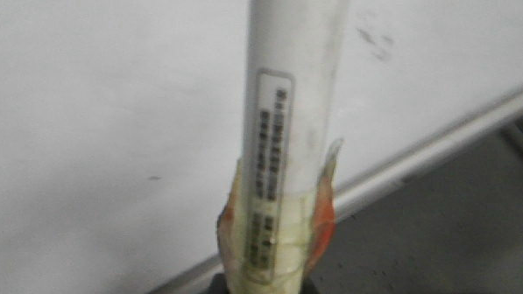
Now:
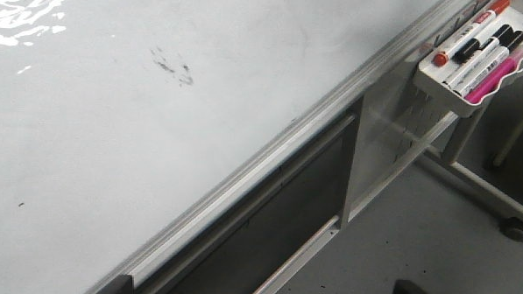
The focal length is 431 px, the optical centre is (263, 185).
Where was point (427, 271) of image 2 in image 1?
[467, 230]
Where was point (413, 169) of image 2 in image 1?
hidden
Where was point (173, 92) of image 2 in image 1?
[362, 68]
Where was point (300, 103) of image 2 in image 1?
[489, 96]
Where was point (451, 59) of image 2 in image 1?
out of view
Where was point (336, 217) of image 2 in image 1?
hidden
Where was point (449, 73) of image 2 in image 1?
out of view
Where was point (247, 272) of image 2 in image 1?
hidden
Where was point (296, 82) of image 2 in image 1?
[497, 71]
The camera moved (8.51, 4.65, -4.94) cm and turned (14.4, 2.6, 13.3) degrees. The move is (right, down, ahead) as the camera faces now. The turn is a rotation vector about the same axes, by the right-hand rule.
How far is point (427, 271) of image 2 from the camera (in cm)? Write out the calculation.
Same point in image 1: (467, 230)
Lens distortion: small
Without the rotation = (467, 230) rotated by (-14.4, -2.6, -13.3) degrees = (470, 293)
Parallax in x = 470 − 427 = 43 px
Pixels from centre = 470 − 263 = 207 px
Depth = (focal length × move right − pixels from centre × move ahead) / parallax = (431 × 8.51 − 207 × (-4.94)) / 43 = (3667.81 − (-1022.58)) / 43 = 4690.39 / 43 = 109.1 cm
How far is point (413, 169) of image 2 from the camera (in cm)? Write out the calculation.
Same point in image 1: hidden, so can't triangulate
Depth ≈ 125.7 cm
